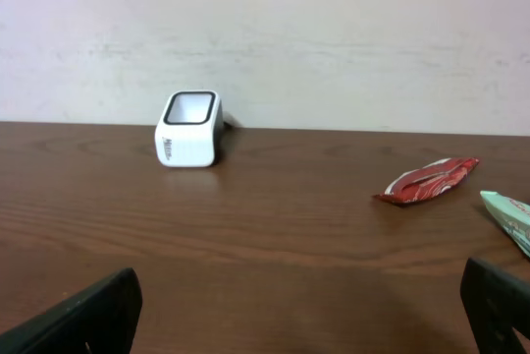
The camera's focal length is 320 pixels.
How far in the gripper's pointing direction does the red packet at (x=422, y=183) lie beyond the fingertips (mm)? roughly 293 millimeters
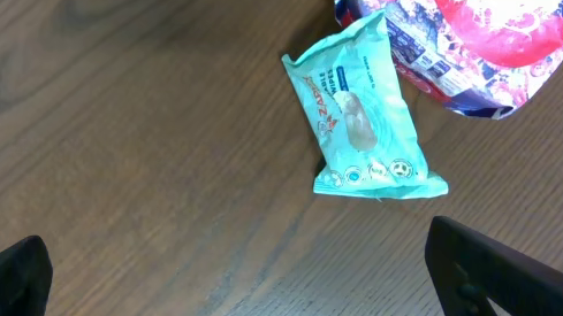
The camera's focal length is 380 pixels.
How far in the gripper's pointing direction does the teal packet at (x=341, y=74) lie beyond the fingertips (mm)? roughly 172 millimeters
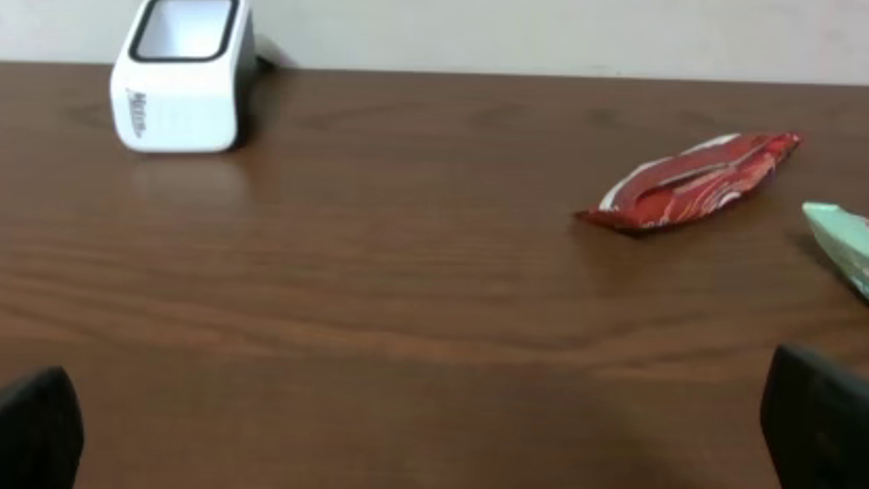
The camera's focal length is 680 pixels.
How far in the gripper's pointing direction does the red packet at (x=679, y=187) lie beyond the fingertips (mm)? roughly 293 millimeters
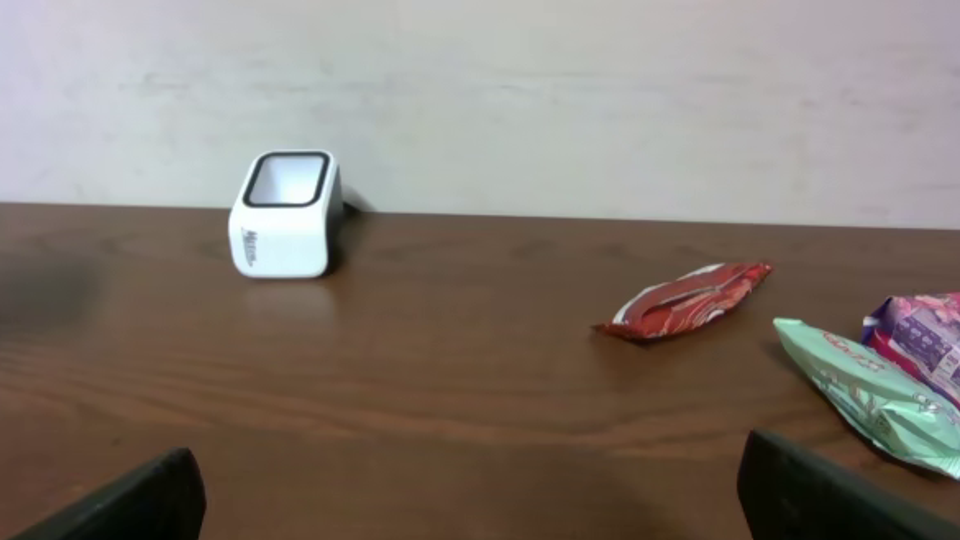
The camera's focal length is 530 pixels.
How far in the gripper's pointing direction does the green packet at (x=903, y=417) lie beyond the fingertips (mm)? roughly 152 millimeters
